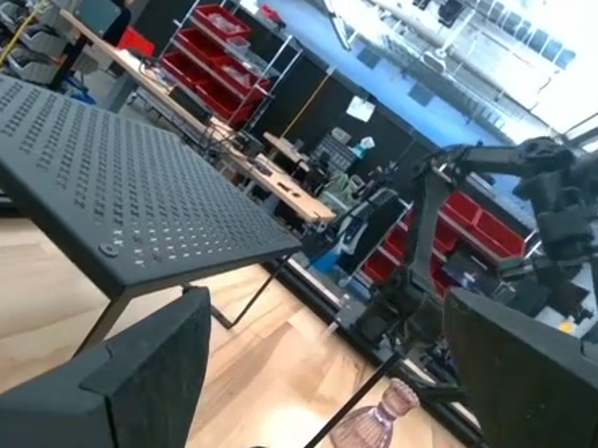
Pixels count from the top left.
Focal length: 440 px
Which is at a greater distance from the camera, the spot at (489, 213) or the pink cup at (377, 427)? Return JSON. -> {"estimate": "spot at (489, 213)"}
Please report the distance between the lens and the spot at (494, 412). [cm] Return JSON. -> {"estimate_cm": 8.5}
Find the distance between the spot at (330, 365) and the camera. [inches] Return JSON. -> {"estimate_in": 24.9}
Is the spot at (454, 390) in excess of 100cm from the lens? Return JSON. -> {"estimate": false}
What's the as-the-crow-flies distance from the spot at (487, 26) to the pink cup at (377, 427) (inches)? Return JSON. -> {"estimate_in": 176.1}
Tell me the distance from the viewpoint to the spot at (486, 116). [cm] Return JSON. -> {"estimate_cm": 444.0}
